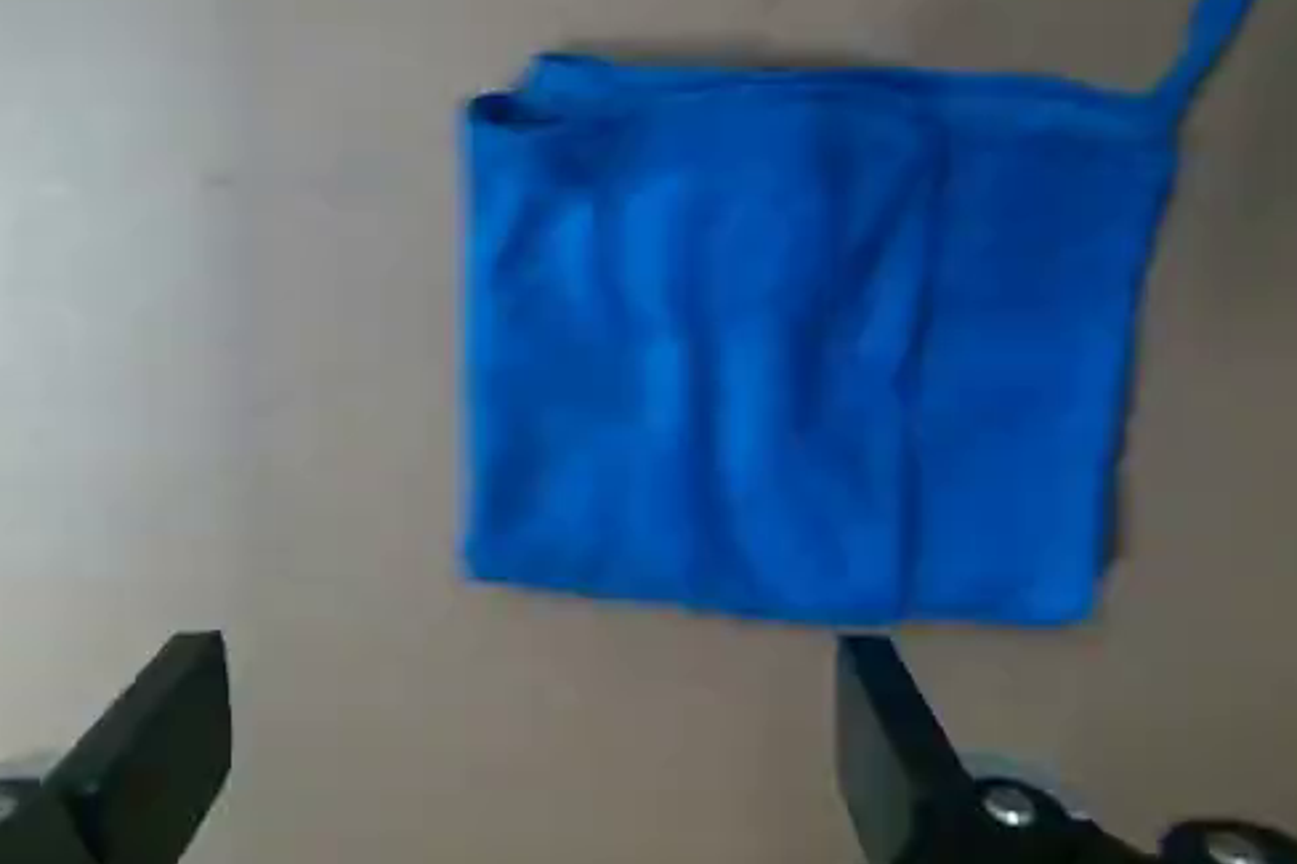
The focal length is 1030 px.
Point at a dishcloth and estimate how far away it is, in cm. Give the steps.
Location: (803, 346)
Endpoints: (463, 267), (1146, 267)
Size in the image = 1146 - 463 = 683 px
Physical size ~ 16.9 cm
Depth = focal length * physical size / size in the image = 1030 * 16.9 / 683 = 25.5 cm
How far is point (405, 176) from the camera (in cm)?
25.8
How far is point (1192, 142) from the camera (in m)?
0.247
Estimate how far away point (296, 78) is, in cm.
25.3
